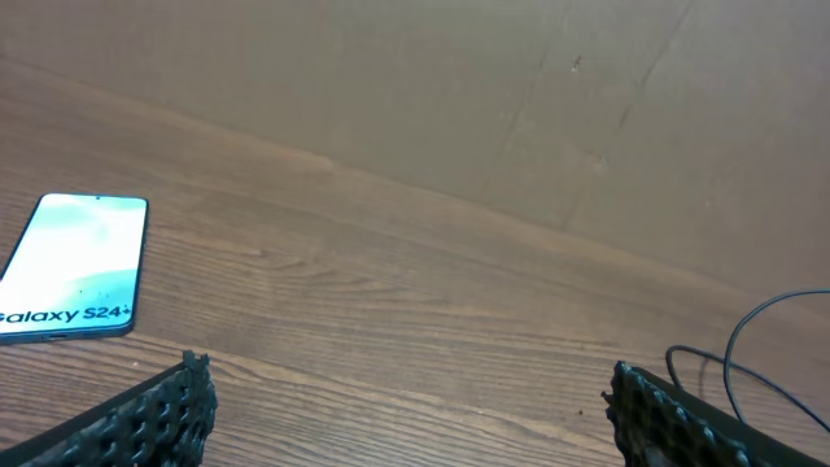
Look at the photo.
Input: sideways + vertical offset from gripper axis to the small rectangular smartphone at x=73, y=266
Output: left by 24.0 cm, then down by 7.7 cm
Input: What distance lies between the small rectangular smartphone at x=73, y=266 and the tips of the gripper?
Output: 31.0 cm
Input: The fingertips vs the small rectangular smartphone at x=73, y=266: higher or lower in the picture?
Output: lower
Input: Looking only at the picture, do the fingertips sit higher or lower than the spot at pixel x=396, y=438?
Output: higher
